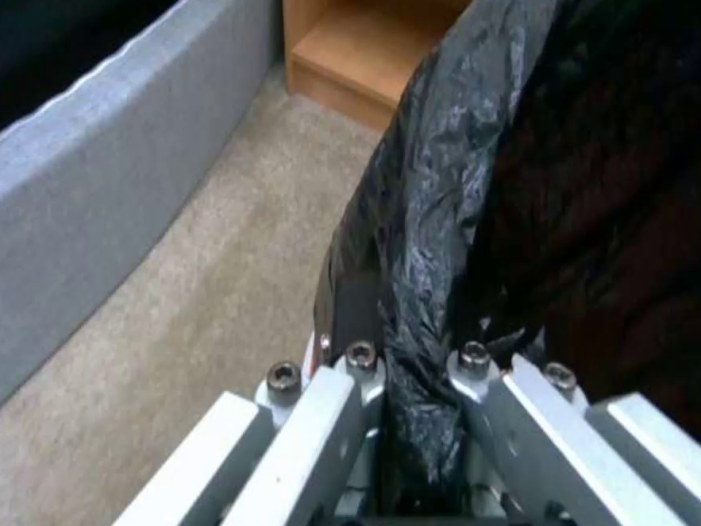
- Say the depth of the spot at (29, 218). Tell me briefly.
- In this image, the depth of the spot at (29, 218) is roughly 36.8cm.
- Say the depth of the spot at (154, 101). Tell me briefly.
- In this image, the depth of the spot at (154, 101) is roughly 45.0cm.
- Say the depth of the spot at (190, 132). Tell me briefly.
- In this image, the depth of the spot at (190, 132) is roughly 52.7cm.
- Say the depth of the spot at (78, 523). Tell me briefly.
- In this image, the depth of the spot at (78, 523) is roughly 37.5cm.
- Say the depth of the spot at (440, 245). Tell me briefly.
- In this image, the depth of the spot at (440, 245) is roughly 10.0cm.
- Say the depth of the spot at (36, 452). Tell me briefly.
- In this image, the depth of the spot at (36, 452) is roughly 40.1cm.
